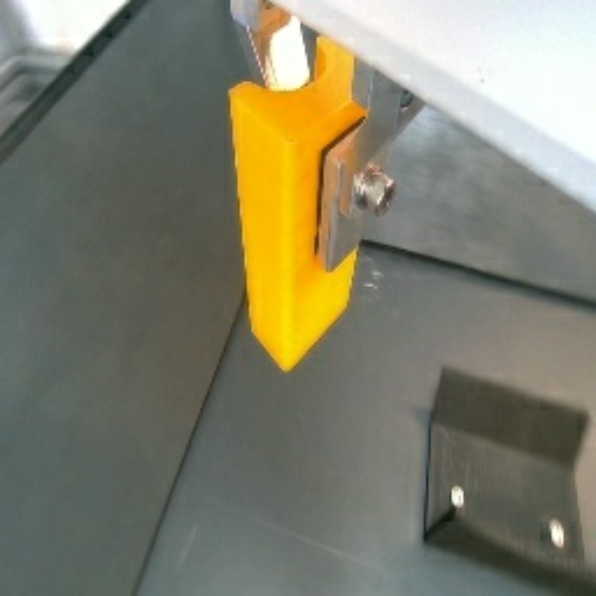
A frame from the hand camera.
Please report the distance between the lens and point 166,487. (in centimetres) 30.3 cm
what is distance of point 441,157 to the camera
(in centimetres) 39.7 cm
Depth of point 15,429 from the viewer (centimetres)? 23.8 cm
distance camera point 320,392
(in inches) 13.9 in
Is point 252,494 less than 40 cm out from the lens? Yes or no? yes
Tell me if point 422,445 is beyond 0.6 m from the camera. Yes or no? no
